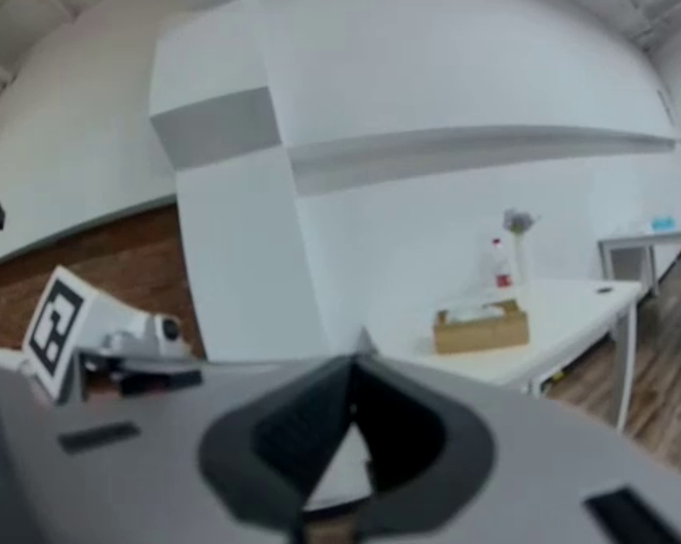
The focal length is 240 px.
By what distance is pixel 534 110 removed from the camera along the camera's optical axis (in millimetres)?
895

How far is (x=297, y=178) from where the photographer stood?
962 mm

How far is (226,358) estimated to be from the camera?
78.2 cm

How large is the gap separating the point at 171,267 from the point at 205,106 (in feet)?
2.222

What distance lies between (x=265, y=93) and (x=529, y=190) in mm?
1361

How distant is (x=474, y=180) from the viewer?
3.411 ft

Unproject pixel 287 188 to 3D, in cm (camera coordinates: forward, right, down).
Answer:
(77.6, -17.9, -27.7)

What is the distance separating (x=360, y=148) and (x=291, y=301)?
0.676 meters

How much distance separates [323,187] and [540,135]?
1327 millimetres

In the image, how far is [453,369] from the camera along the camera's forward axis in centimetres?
49.8

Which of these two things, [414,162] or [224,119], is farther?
[414,162]

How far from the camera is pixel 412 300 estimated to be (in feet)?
3.386

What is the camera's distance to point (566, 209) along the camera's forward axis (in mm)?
1114

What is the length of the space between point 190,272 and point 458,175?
119.4 cm

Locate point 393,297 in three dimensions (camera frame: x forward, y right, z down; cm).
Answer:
(102.3, 22.2, 10.9)

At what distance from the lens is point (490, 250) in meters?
1.062

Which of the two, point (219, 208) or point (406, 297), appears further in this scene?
point (406, 297)

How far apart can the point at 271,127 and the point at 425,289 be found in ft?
2.903

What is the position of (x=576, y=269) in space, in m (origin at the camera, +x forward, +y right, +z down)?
(1.136, 1.433, 0.028)

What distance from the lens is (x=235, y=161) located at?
75.6 centimetres

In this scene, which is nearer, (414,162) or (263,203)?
(263,203)
